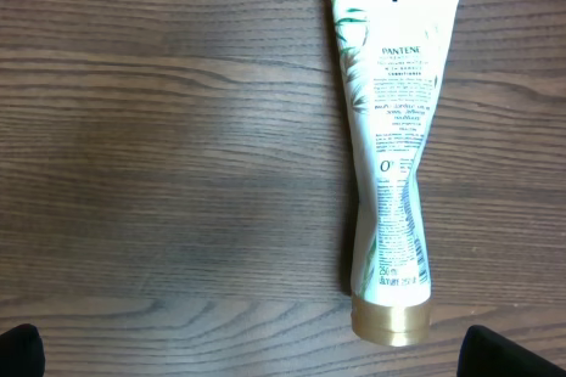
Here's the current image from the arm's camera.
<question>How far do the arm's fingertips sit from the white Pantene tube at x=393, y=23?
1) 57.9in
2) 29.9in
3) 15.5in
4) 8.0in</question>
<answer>4</answer>
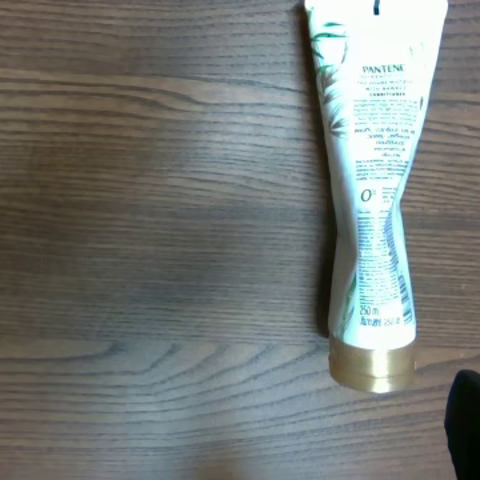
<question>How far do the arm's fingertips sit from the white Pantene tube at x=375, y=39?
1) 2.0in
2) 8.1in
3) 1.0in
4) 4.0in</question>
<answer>2</answer>
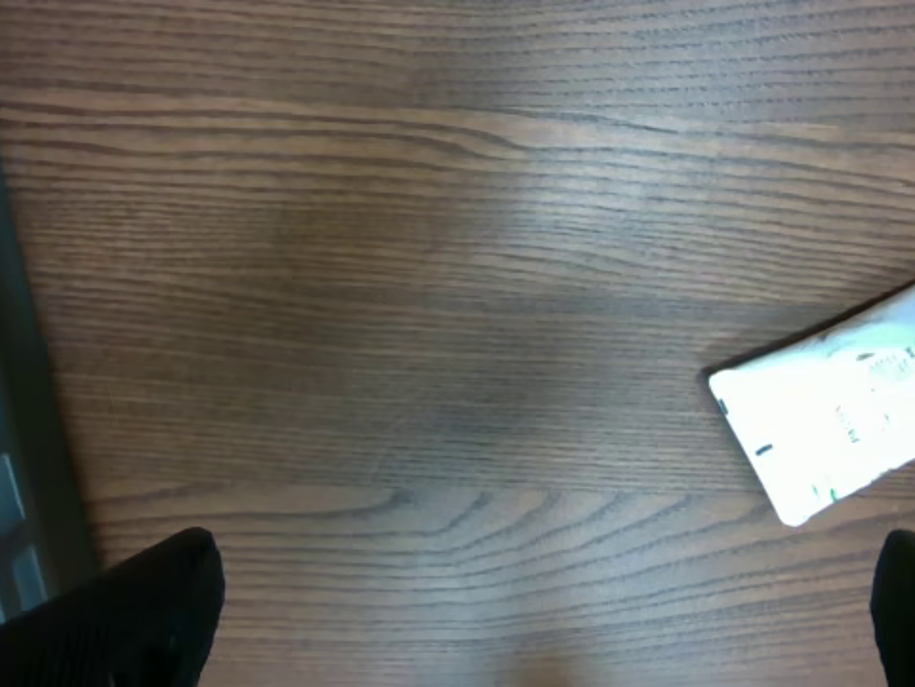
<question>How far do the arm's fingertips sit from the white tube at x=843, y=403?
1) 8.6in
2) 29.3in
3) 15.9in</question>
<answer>1</answer>
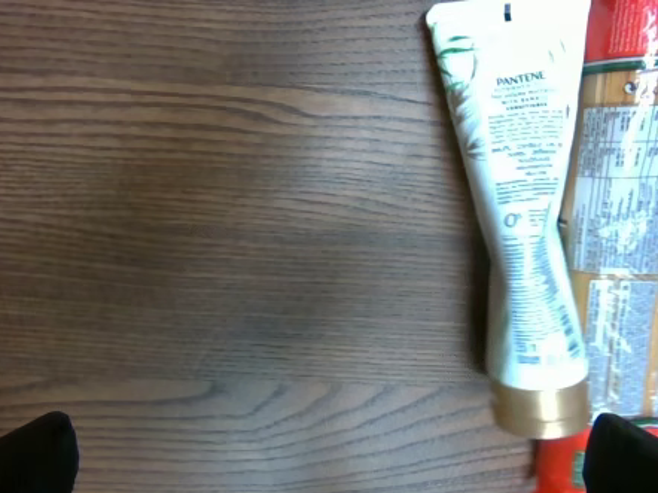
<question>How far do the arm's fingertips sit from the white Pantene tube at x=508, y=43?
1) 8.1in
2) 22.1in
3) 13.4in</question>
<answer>1</answer>
